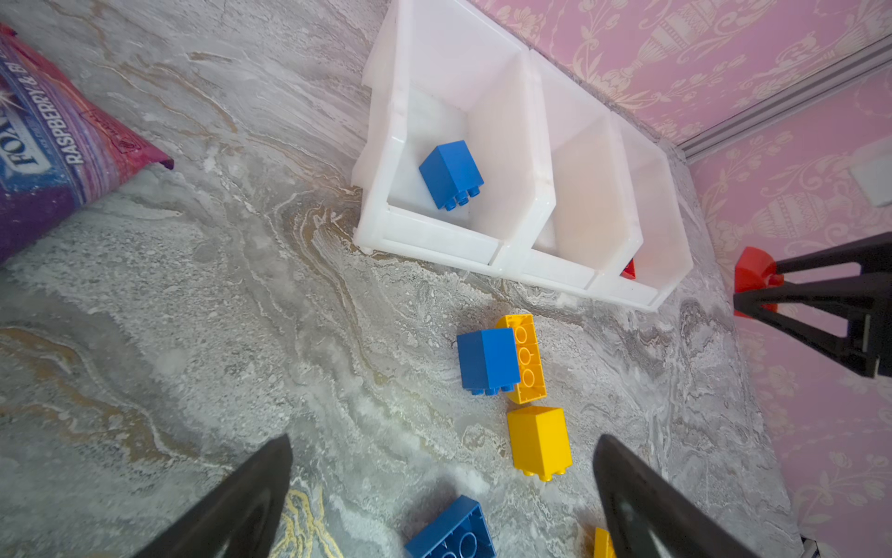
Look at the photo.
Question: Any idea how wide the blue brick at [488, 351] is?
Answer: Around 0.043 metres

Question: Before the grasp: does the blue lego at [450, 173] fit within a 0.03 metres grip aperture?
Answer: No

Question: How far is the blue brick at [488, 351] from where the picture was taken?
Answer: Around 0.224 metres

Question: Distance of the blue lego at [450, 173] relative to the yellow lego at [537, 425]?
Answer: Around 0.189 metres

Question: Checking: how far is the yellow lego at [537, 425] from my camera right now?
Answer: Around 0.231 metres

